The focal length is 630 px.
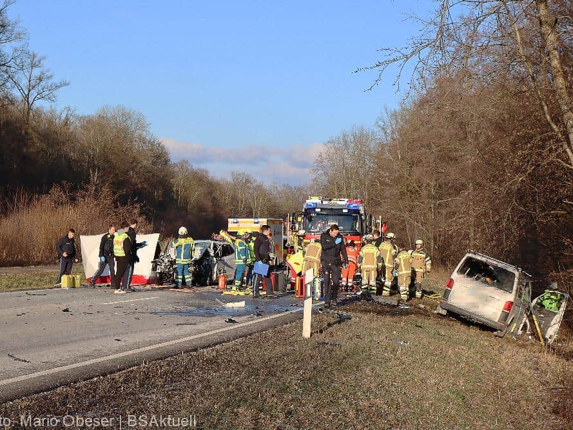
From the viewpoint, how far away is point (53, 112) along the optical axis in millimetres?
56375

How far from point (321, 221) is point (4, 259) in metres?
16.5

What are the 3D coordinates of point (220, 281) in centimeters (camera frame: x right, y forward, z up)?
(-203, 1943, -205)

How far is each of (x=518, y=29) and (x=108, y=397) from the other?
34.3 ft

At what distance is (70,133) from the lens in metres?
55.6

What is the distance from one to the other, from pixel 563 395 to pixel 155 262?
547 inches

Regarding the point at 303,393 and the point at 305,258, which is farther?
the point at 305,258

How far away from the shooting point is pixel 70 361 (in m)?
8.53

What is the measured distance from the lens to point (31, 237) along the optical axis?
32.4 metres

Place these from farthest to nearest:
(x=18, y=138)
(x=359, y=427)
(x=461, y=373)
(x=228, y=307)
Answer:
(x=18, y=138), (x=228, y=307), (x=461, y=373), (x=359, y=427)

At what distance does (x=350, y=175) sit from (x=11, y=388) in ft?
196

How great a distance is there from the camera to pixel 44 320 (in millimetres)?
12094

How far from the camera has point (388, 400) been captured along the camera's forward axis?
7.63m

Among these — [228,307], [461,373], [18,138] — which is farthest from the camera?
[18,138]

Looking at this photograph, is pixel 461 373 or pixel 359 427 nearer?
pixel 359 427

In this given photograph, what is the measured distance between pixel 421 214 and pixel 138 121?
3313cm

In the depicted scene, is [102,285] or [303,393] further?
[102,285]

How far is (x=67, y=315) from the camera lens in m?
12.8

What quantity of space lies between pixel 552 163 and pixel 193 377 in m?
11.1

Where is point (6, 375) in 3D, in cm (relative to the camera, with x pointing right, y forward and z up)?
(-336, 756, -193)

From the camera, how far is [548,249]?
59.8 feet

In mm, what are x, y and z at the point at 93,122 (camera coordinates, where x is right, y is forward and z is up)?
(-18078, 58910, 8616)

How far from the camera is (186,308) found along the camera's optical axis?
48.7 feet
